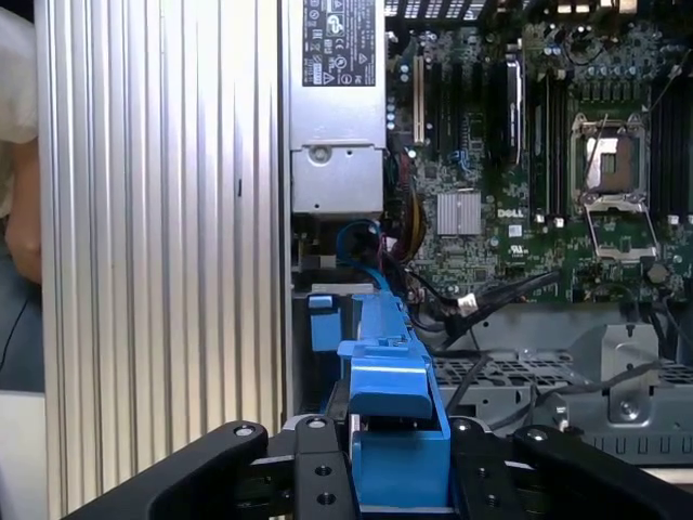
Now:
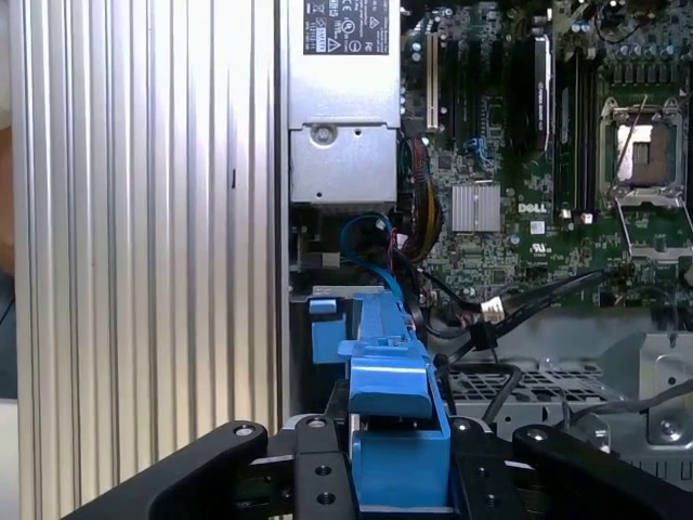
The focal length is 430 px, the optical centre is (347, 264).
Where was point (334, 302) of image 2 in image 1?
[330, 298]
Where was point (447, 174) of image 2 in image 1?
[433, 183]
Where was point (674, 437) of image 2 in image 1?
[631, 416]
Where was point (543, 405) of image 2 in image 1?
[516, 389]
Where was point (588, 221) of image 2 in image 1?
[560, 225]
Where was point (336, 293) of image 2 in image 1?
[332, 290]
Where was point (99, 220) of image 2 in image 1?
[117, 226]
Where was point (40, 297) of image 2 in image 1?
[65, 296]
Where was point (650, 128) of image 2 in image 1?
[615, 140]
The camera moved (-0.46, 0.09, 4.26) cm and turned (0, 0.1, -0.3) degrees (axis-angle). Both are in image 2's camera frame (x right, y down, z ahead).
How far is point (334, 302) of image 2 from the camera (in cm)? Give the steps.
Match in image 1: (330, 298)
Lens distortion: small
Corrected for the turn = (330, 298) rotated by (0, -0.1, 0.3) degrees = (329, 298)
Parallax in x = 329 - 334 = -5 px, too small to triangulate
Estimated depth ≈ 26.2 cm
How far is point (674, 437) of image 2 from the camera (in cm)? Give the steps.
Match in image 1: (631, 416)
Lens distortion: small
Corrected for the turn = (631, 416) rotated by (0, -0.1, 0.3) degrees = (629, 417)
Parallax in x = 629 - 674 = -45 px
Pixels from centre = 629 - 347 = 282 px
Depth = (focal length × move right - pixels from centre × move ahead) / parallax = (430 × (-0.46) - 282 × 4.26) / (-45) = (-197.8 - 1201.32) / (-45) = -1399.12 / (-45) = 31.1 cm
